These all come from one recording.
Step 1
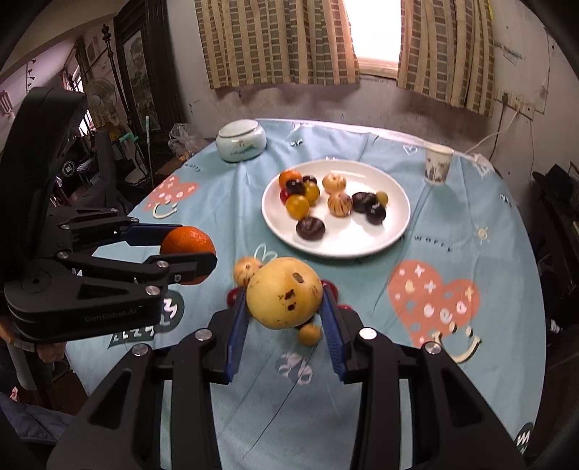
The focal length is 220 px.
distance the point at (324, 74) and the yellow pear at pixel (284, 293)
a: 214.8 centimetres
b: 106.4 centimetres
b
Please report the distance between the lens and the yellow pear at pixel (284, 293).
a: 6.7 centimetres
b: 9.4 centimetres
b
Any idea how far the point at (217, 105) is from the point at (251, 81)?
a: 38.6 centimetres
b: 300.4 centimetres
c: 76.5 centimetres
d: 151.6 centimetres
a
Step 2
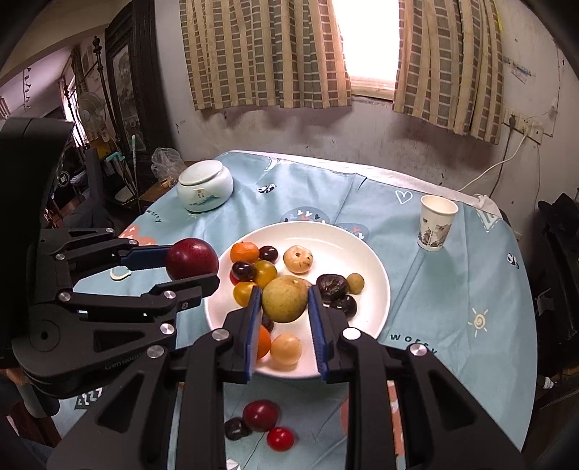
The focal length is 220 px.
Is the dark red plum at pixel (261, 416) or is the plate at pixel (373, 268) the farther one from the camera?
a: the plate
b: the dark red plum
a
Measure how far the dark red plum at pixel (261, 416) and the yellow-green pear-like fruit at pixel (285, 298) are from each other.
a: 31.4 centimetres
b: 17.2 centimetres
b
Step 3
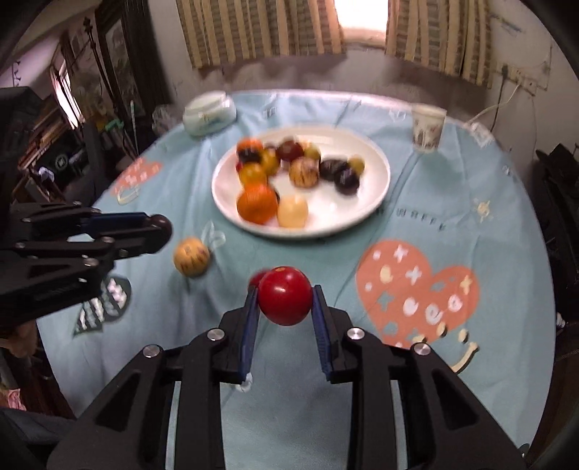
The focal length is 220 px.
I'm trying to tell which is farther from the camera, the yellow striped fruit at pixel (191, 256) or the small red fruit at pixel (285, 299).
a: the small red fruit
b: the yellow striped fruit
b
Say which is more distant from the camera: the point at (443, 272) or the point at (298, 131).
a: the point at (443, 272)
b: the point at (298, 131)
b
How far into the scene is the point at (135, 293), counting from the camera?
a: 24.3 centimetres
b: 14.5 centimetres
a
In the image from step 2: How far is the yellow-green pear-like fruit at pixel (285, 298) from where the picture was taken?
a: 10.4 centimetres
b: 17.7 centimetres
a
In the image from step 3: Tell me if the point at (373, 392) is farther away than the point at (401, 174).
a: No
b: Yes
a
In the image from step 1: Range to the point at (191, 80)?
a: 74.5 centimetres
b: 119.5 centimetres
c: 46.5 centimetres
b
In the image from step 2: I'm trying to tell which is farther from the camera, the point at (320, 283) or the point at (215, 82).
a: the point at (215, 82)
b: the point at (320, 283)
a
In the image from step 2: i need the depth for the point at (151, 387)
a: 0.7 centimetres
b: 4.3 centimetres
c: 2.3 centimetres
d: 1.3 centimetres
b
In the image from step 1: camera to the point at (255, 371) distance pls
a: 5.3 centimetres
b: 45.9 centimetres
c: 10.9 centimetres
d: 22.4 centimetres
d
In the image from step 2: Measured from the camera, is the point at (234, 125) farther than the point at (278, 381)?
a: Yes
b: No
a
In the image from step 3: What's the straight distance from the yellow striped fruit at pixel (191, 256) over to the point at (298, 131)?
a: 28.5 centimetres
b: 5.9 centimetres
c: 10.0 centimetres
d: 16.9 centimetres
a
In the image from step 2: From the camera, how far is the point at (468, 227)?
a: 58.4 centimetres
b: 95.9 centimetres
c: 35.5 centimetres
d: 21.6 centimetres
c
